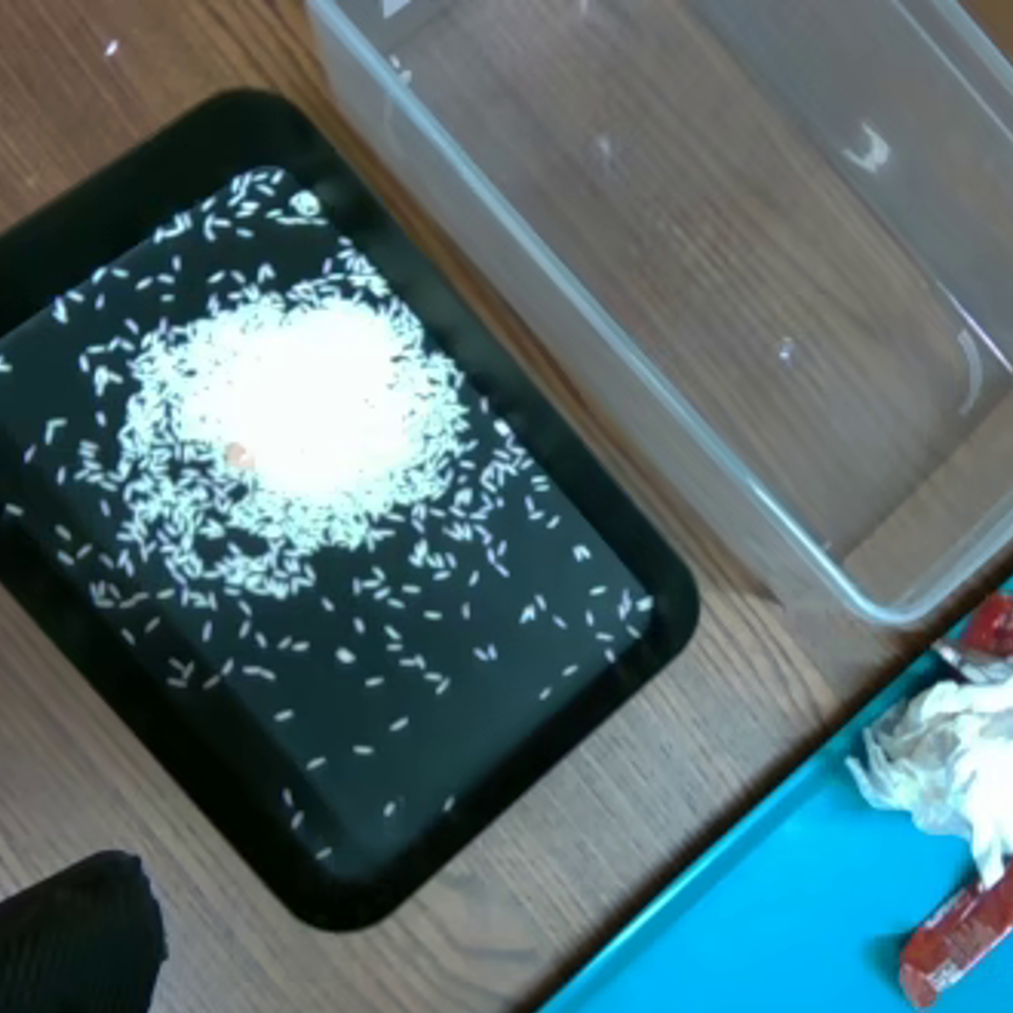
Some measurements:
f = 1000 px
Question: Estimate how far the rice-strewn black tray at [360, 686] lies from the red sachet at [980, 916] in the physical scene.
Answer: Around 26.8 centimeters.

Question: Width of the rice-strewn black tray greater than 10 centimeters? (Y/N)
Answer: Y

